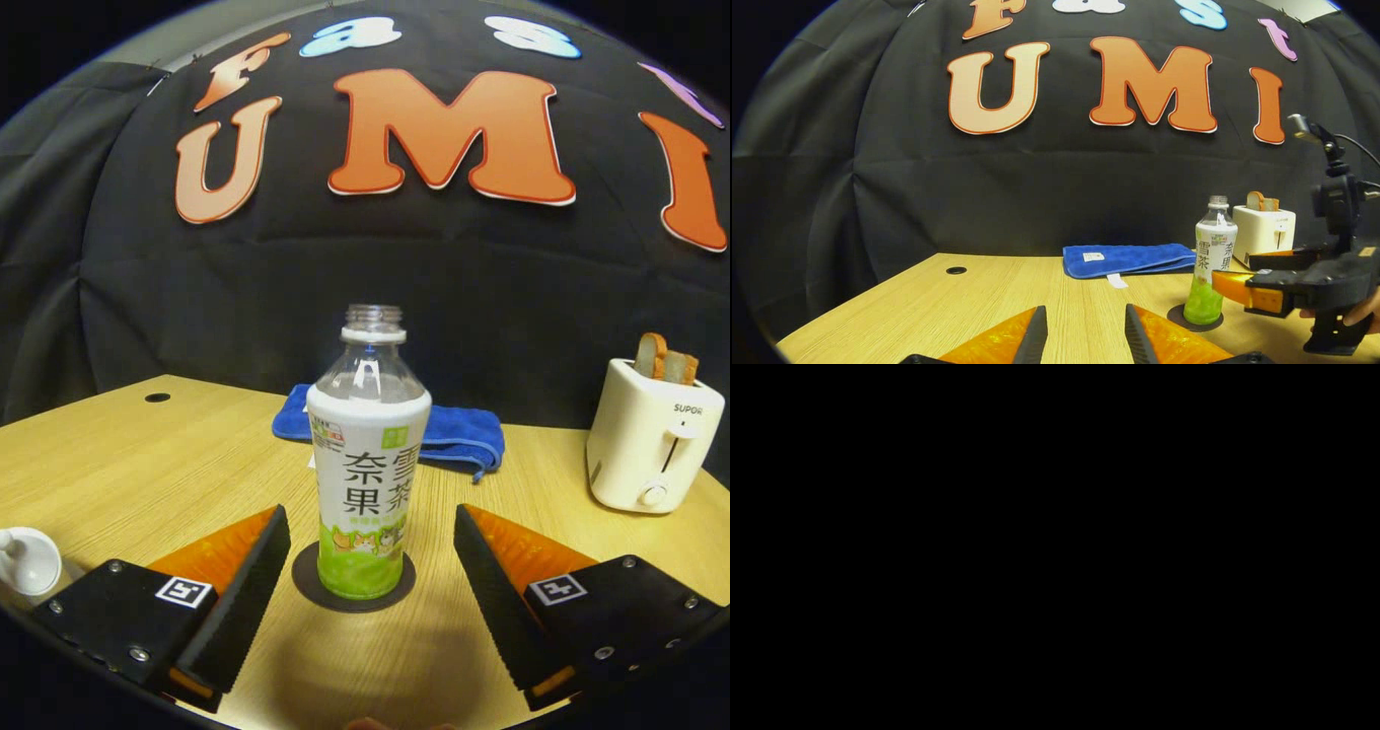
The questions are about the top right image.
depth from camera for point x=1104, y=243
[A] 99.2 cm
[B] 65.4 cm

[B] 65.4 cm

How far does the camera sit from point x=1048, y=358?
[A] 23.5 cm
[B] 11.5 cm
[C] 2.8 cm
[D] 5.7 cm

[A] 23.5 cm

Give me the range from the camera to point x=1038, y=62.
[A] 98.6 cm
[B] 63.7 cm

[B] 63.7 cm

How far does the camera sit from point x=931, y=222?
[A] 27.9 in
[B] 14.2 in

[A] 27.9 in

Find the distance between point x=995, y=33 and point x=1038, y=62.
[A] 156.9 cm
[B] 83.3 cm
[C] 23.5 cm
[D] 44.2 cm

[C] 23.5 cm

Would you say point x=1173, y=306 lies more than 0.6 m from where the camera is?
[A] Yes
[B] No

[B] No

